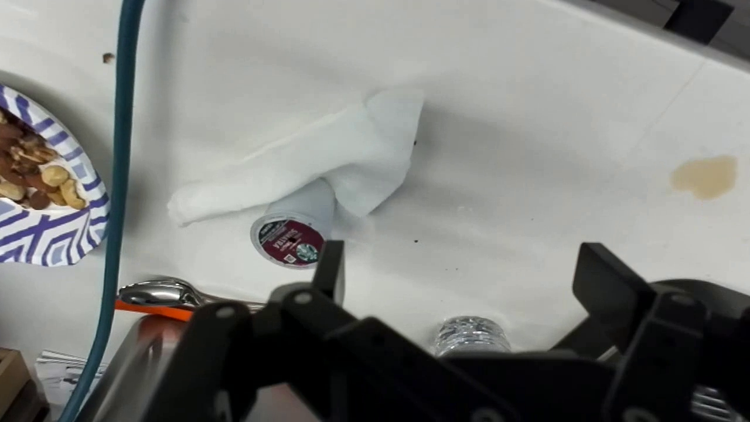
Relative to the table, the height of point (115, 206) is 0.037 meters.
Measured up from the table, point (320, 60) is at 0.000 meters.
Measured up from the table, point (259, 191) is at 0.037 meters.
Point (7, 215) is 0.016 meters above the table.
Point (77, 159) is 0.038 meters above the table.
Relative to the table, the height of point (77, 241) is 0.034 meters.
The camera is 0.234 meters above the table.
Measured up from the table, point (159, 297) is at 0.016 meters.
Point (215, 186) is 0.033 meters above the table.
